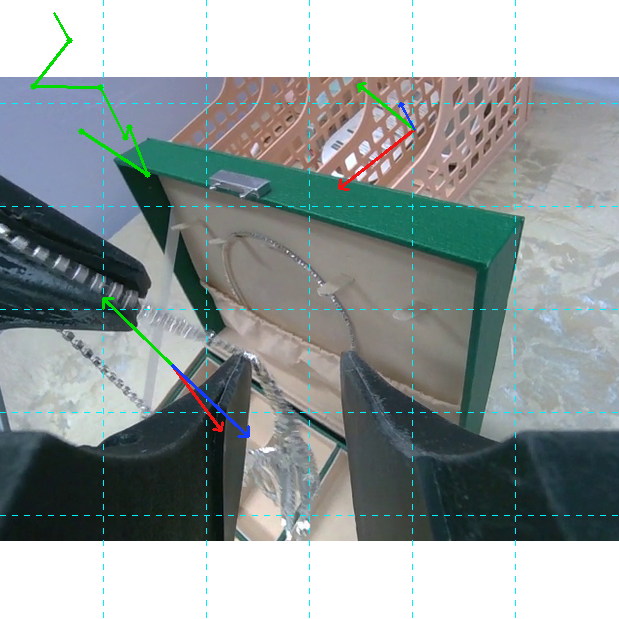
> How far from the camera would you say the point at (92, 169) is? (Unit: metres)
approx. 0.585 m
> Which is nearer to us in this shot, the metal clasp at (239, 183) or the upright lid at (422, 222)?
the upright lid
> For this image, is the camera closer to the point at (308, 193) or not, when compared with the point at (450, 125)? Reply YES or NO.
YES
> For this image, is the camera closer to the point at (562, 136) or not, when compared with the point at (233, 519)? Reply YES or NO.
NO
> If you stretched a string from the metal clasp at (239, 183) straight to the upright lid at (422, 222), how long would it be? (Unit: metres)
approx. 0.083 m
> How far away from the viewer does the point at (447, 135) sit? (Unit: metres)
approx. 0.403 m
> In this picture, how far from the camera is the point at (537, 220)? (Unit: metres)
approx. 0.387 m
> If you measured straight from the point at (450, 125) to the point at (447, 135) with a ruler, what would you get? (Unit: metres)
approx. 0.016 m
